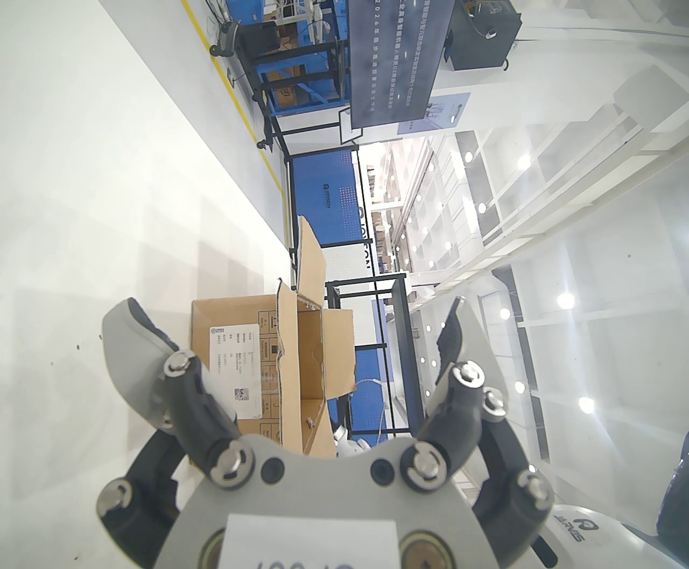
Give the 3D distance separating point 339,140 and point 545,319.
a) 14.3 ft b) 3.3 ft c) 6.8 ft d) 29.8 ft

a

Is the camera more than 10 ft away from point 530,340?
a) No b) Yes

b

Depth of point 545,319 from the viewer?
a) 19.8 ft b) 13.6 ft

b

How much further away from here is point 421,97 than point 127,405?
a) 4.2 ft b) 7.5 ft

b

